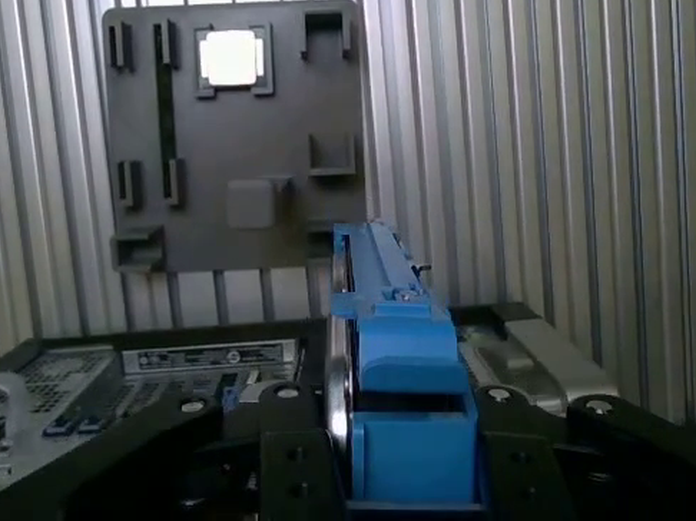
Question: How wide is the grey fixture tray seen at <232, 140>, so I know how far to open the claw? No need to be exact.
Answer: Roughly 21 cm.

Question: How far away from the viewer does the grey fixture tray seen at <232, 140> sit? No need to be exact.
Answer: 46 cm, roughly.

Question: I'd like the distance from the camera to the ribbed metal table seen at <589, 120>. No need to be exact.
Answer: Estimated at 47 cm.

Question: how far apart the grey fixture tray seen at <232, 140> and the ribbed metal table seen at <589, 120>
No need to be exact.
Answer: It's about 29 cm.

